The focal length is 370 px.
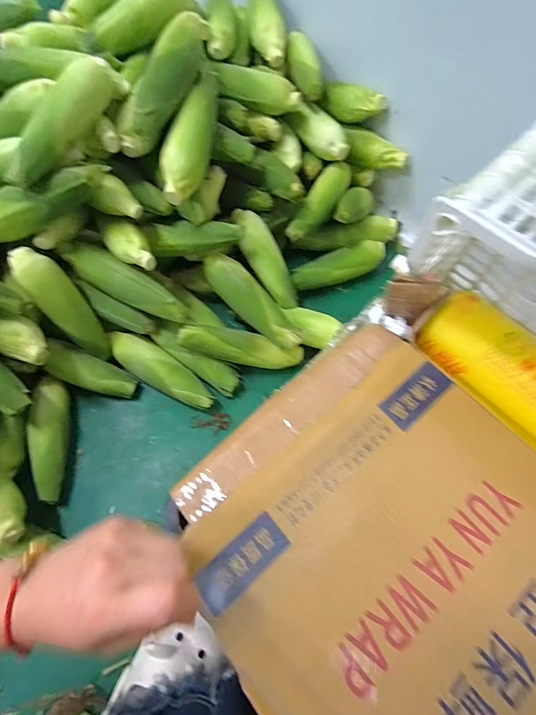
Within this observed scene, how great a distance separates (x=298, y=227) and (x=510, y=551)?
0.596 metres

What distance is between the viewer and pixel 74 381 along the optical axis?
0.639 metres

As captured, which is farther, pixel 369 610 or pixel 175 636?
pixel 175 636

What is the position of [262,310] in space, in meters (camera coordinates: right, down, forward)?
(-0.010, -0.083, 0.648)

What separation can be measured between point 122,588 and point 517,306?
501mm

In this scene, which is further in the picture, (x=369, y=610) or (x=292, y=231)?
(x=292, y=231)

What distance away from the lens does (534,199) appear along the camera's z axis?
31.2 cm

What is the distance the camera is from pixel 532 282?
0.424 meters

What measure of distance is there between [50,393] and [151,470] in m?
0.229

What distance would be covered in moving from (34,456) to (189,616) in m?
0.512

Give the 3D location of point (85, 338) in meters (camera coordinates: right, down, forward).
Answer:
(-0.317, -0.033, 0.638)

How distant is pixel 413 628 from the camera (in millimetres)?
300

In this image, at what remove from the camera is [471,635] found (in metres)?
0.296

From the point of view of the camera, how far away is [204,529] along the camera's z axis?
32.5 centimetres

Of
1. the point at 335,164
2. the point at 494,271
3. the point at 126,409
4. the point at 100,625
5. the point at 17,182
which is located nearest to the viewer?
the point at 100,625

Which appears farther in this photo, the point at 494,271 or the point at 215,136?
the point at 215,136

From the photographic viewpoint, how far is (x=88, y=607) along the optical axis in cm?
21.1

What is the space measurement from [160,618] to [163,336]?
525 mm

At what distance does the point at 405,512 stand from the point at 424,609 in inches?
2.91

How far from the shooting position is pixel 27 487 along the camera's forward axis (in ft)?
2.018

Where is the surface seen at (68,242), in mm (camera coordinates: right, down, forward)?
(-338, -195, 620)

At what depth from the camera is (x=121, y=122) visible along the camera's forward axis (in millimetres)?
579

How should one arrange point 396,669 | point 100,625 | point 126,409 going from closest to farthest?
point 100,625, point 396,669, point 126,409
